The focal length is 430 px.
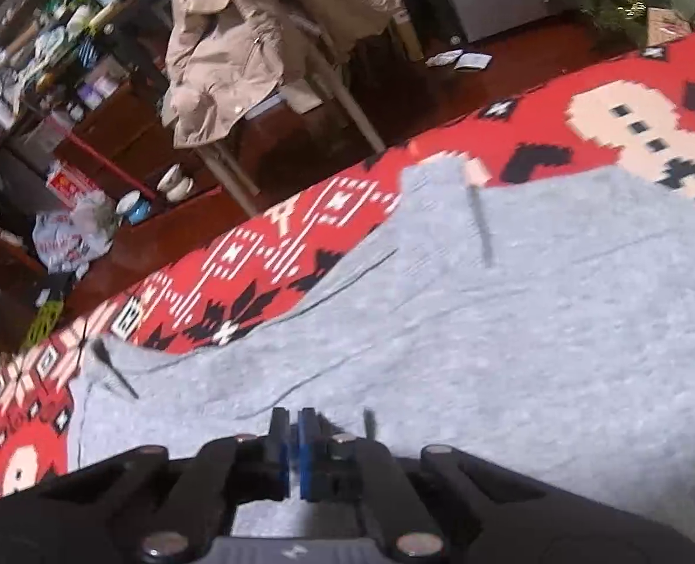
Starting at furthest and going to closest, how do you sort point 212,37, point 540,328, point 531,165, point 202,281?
point 212,37, point 202,281, point 531,165, point 540,328

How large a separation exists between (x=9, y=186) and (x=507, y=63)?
98.46 inches

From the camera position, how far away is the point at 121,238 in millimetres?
1712

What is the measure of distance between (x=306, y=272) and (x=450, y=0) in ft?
4.264

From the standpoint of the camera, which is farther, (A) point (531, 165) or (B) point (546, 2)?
(B) point (546, 2)

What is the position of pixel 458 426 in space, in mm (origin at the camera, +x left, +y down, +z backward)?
(-40, 49, -142)

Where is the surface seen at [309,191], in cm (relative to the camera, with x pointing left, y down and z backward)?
(2.5, -6.0, -28.5)

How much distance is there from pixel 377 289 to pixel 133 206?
5.692 feet

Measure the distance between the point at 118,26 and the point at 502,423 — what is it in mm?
1501

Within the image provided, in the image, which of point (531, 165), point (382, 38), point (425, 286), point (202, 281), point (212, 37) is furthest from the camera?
point (382, 38)

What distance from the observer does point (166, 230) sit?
1.534 m

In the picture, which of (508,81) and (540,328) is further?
(508,81)

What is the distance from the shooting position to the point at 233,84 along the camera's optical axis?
77.3 cm

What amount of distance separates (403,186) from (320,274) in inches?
2.56

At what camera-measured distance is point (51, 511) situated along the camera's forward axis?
1.94 inches

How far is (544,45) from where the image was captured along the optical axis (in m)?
1.102

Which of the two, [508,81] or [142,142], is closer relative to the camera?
[508,81]

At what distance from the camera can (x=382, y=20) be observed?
878mm

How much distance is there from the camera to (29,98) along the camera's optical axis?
1.268 meters

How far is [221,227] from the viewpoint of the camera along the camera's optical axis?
4.408ft

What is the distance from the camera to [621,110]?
0.198m

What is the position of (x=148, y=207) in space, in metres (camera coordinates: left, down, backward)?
(0.817, -0.322, -1.663)

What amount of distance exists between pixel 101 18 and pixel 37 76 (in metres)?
0.457
